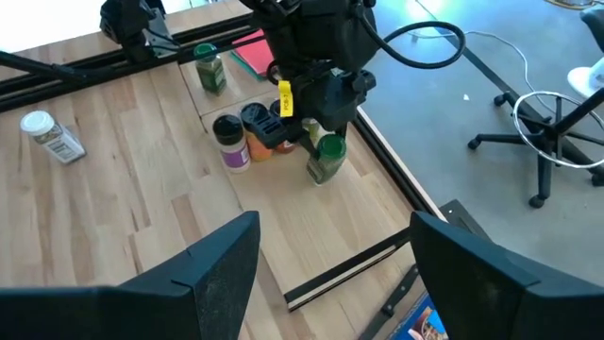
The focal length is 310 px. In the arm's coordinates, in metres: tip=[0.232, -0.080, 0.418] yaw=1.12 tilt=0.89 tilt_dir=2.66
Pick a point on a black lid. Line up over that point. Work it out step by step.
Black lid: at (227, 127)
Spot straight below the gripper: (302, 321)
Offset right in the image ≈ -0.122 m
Offset up in the image ≈ 0.255 m
Image right, in the arm's axes = (cos(yaw), sin(yaw)) = (cos(1.12), sin(1.12)) = (0.436, 0.900)
Image up, in the arm's axes = (-sin(yaw), cos(yaw)) = (-0.900, 0.436)
Move = offset right · image right + offset up · image up = -0.122 · (0.436, 0.900) + 0.255 · (-0.900, 0.436) = (-0.283, 0.001) m
New position = tip + move = (0.232, -0.080) + (-0.283, 0.001) = (-0.051, -0.079) m
Distance to move = √((-0.283)² + 0.001²) = 0.283 m
Lined up before the move (within 0.02 m)? 0.283 ≥ 0.02, so no
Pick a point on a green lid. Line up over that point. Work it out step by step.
Green lid: at (332, 143)
Spot straight below the gripper: (302, 321)
Offset right in the image ≈ 0.039 m
Offset up in the image ≈ 0.237 m
Image right, in the arm's axes = (cos(yaw), sin(yaw)) = (cos(1.12), sin(1.12)) = (0.436, 0.900)
Image up, in the arm's axes = (-sin(yaw), cos(yaw)) = (-0.900, 0.436)
Move = offset right · image right + offset up · image up = 0.039 · (0.436, 0.900) + 0.237 · (-0.900, 0.436) = (-0.196, 0.138) m
New position = tip + move = (0.232, -0.080) + (-0.196, 0.138) = (0.036, 0.058) m
Distance to move = √((-0.196)² + 0.138²) = 0.240 m
Lined up before the move (within 0.02 m)? 0.240 ≥ 0.02, so no
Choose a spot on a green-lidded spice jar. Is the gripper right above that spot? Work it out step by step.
Green-lidded spice jar: at (322, 166)
Spot straight below the gripper: (302, 321)
Offset right in the image ≈ 0.026 m
Offset up in the image ≈ 0.219 m
Image right, in the arm's axes = (cos(yaw), sin(yaw)) = (cos(1.12), sin(1.12)) = (0.436, 0.900)
Image up, in the arm's axes = (-sin(yaw), cos(yaw)) = (-0.900, 0.436)
Move = offset right · image right + offset up · image up = 0.026 · (0.436, 0.900) + 0.219 · (-0.900, 0.436) = (-0.186, 0.119) m
New position = tip + move = (0.232, -0.080) + (-0.186, 0.119) = (0.046, 0.039) m
Distance to move = √((-0.186)² + 0.119²) = 0.221 m
Lined up (within 0.02 m)? 0.221 ≥ 0.02, so no
